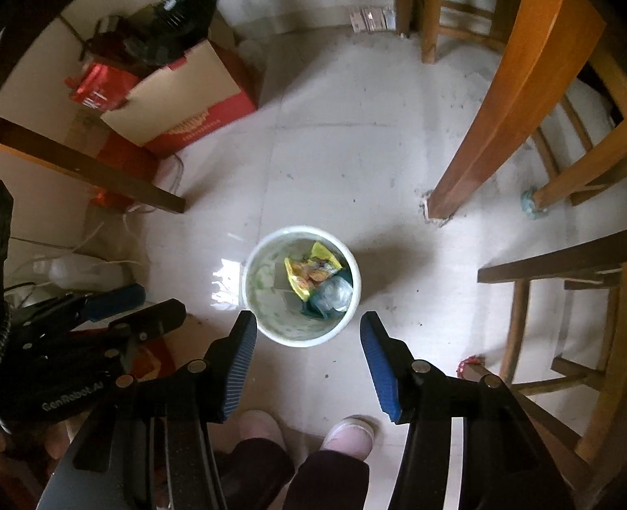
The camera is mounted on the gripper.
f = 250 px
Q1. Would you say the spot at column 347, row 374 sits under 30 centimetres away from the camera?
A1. No.

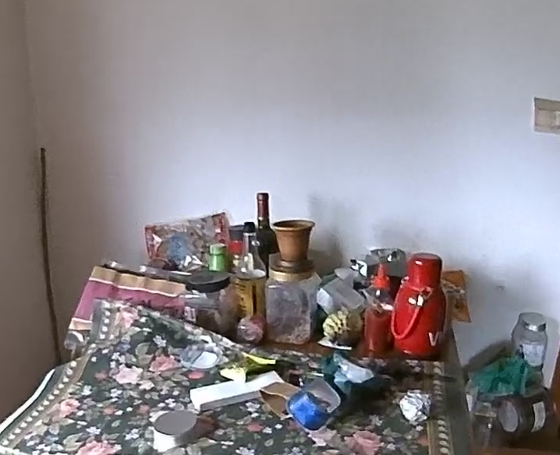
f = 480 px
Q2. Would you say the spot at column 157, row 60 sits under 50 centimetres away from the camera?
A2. No.

